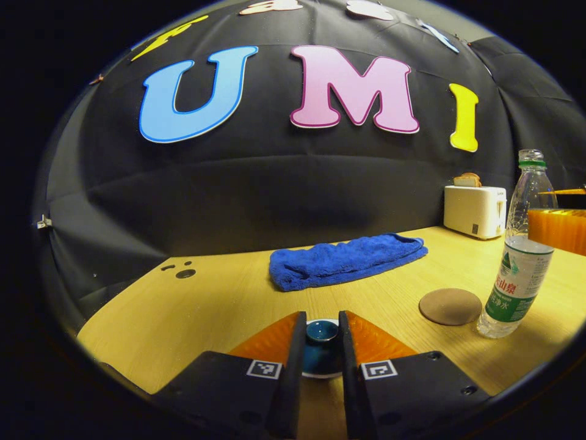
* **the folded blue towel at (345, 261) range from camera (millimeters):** 368
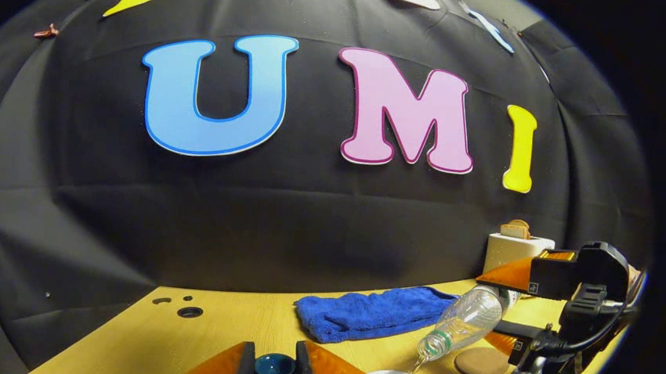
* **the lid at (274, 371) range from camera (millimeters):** 94
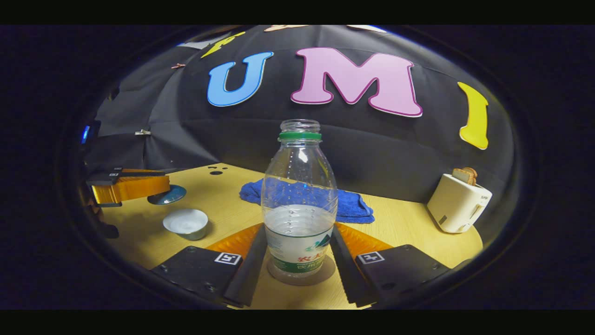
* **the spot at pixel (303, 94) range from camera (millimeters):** 377
